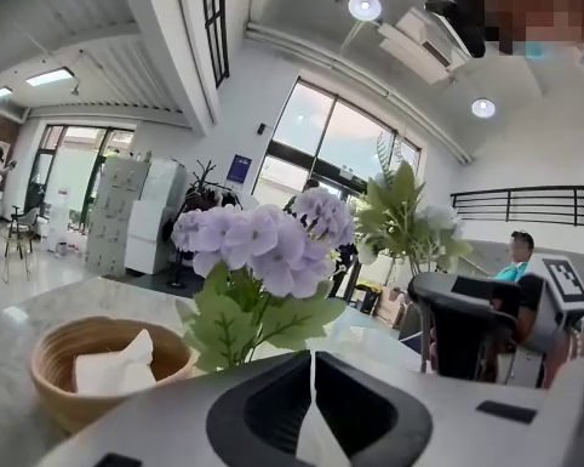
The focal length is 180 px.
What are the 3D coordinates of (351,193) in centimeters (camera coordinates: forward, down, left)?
(373.5, -86.5, -124.4)

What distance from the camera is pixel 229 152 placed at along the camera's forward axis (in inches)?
119.28

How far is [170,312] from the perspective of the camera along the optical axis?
0.435 meters

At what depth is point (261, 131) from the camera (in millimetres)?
3118

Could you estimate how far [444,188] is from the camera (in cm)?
400.3

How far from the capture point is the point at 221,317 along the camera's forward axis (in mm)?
116

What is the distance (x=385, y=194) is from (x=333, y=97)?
15.296 ft

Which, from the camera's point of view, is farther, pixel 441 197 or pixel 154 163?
pixel 441 197

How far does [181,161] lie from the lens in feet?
9.356

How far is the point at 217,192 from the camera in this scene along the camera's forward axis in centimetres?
273.7

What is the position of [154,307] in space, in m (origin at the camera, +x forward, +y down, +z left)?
(0.429, 0.193, 0.392)

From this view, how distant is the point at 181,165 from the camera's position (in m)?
2.565

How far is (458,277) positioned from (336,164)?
3.909m

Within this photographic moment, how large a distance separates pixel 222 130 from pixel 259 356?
11.650ft

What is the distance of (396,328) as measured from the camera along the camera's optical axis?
2.914m

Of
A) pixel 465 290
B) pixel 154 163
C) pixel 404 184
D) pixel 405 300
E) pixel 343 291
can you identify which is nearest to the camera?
pixel 465 290

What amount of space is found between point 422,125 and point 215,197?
16.037ft

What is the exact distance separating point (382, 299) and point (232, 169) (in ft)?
12.742

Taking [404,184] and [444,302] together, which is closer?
[444,302]

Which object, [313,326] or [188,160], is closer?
[313,326]

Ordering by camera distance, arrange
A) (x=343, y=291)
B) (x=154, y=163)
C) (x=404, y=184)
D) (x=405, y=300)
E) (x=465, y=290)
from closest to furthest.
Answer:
1. (x=465, y=290)
2. (x=404, y=184)
3. (x=154, y=163)
4. (x=405, y=300)
5. (x=343, y=291)

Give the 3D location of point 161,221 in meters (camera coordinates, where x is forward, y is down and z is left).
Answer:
(2.384, -0.218, 1.857)

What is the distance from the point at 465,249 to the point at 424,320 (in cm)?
12.8
